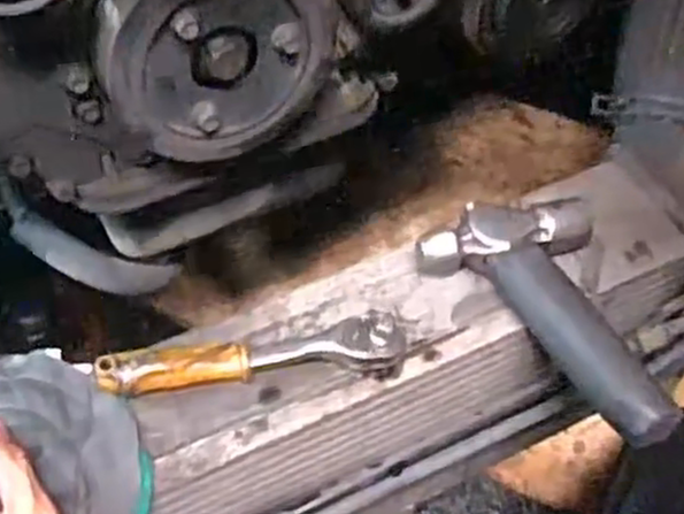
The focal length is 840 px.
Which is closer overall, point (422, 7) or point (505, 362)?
point (505, 362)

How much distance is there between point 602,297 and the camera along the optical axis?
0.550 m

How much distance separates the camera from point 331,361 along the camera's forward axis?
495mm

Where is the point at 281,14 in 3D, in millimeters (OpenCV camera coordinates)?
(-38, -152, 532)

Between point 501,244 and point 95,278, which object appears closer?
point 501,244

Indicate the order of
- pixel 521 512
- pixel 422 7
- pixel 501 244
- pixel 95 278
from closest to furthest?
pixel 501 244
pixel 422 7
pixel 95 278
pixel 521 512

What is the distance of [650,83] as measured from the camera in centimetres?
65.4

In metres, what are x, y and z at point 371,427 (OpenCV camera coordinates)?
(0.019, 0.106, 0.522)

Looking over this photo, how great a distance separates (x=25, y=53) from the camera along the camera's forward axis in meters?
0.514

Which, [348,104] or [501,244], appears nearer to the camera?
[501,244]

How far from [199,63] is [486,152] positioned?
0.727 metres

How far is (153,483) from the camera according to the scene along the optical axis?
457 millimetres

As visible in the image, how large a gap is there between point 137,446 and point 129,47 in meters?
0.234

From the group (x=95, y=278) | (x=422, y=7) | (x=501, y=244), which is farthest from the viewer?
(x=95, y=278)

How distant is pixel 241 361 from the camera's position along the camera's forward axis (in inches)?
19.01

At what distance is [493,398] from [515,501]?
0.415m

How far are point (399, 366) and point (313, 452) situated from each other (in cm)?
7.6

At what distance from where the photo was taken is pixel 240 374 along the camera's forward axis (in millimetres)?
481

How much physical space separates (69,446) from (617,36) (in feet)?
1.627

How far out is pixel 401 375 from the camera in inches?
19.98

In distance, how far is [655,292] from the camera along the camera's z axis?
55.8 cm

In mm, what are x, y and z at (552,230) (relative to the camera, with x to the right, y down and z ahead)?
(131, -16, 528)

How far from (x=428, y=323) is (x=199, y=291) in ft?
1.870
